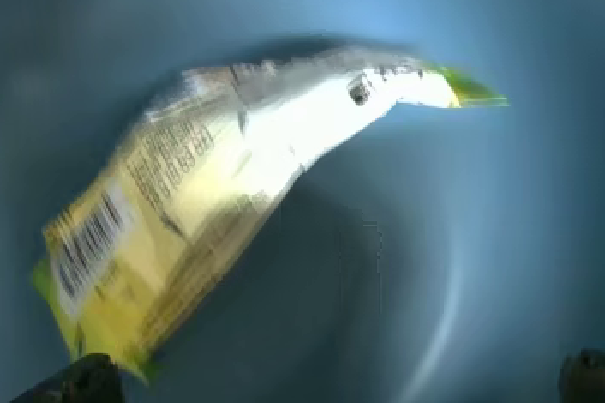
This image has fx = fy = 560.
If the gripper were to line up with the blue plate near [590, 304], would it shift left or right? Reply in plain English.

Horizontally, the blue plate near [590, 304] is offset from the gripper to the right.

